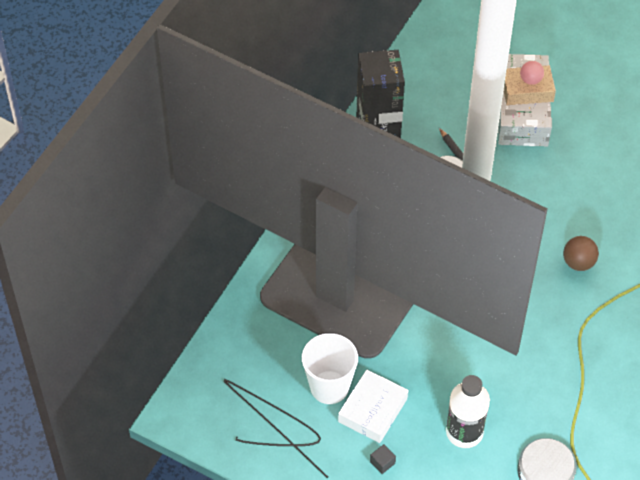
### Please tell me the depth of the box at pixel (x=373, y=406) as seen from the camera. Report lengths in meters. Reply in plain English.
About 2.55 m from the camera.

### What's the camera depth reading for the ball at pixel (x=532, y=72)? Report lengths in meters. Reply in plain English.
Estimated at 2.80 m.

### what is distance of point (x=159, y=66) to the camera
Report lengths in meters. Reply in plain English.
It's about 2.49 m away.

